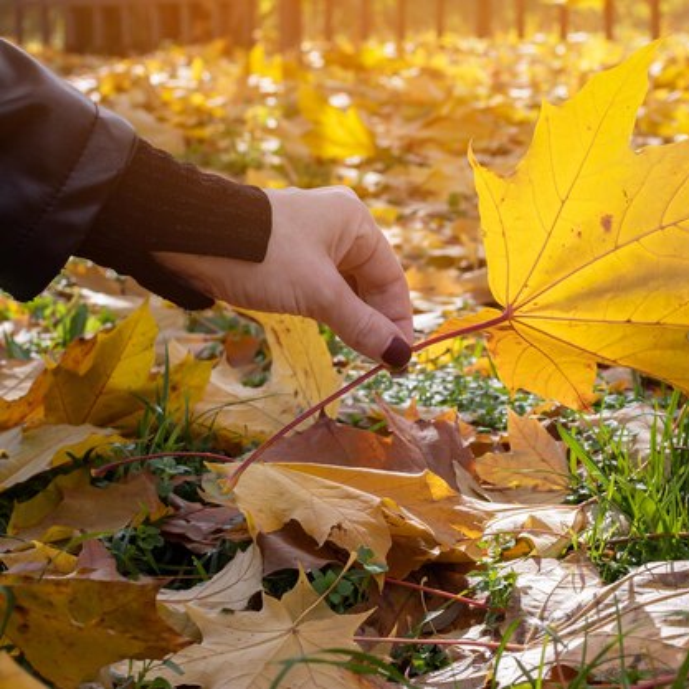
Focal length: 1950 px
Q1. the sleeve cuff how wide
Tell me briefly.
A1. Somewhere near 7.7 centimeters.

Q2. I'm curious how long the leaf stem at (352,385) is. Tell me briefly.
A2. Estimated 13.7 centimeters.

